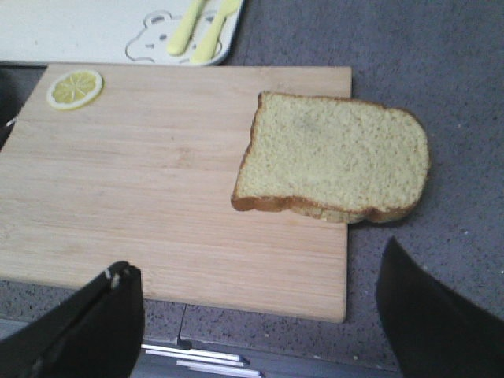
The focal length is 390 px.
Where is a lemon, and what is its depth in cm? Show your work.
Location: (77, 87)
Edge pixels: (47, 100), (102, 78)
Apparent size = √((102 − 47)² + (100 − 78)²) = 59 px
Physical size ≈ 5.8 cm
Distance = focal length × physical size / apparent size = 390 × 5.8 / 59 = 38.3 cm
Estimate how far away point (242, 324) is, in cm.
27.7
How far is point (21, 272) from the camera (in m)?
0.302
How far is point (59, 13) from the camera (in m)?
0.511
